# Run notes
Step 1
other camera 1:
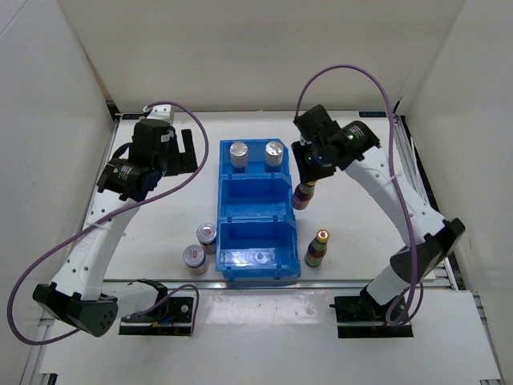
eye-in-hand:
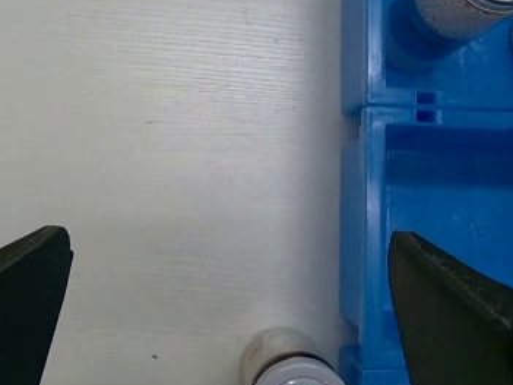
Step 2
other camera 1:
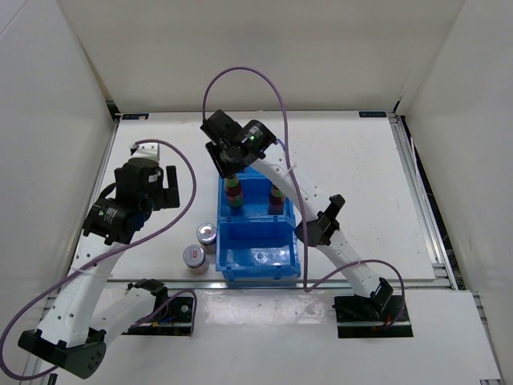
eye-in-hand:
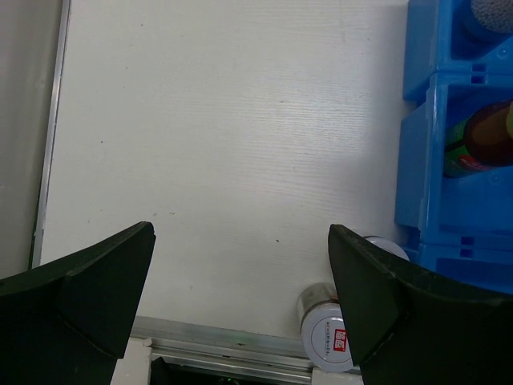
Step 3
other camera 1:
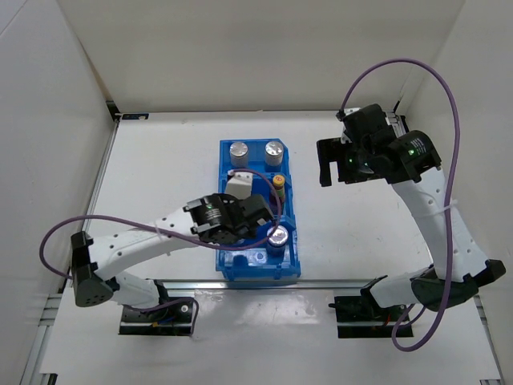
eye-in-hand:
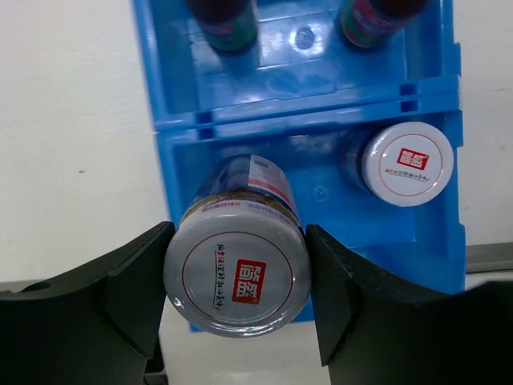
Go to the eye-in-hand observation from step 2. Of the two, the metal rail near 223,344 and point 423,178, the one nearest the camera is point 423,178.
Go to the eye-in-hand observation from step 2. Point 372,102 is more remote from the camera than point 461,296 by 33 centimetres.
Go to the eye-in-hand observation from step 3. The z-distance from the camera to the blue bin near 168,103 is 22 centimetres.
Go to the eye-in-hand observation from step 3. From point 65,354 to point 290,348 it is 34 centimetres.
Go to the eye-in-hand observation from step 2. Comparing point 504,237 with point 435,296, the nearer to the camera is point 435,296.
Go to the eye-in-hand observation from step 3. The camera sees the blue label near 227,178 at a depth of 16 centimetres.
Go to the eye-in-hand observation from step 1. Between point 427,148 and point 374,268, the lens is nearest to point 374,268.
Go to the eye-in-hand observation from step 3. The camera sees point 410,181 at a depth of 22 centimetres.
